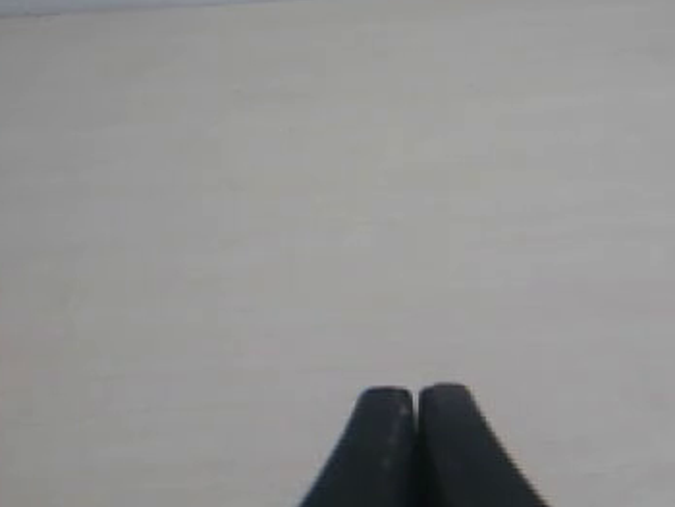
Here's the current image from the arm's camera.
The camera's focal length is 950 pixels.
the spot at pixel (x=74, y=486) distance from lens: 13.4 in
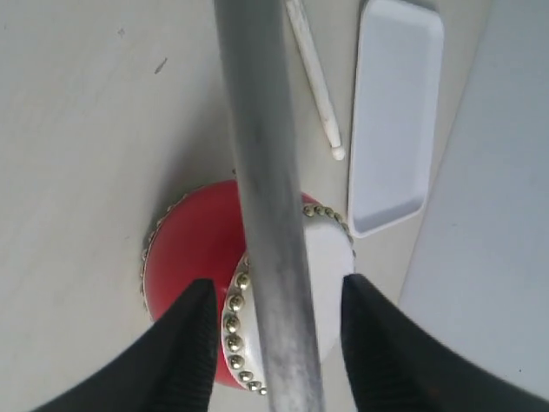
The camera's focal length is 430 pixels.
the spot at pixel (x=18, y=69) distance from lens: 8.8 in
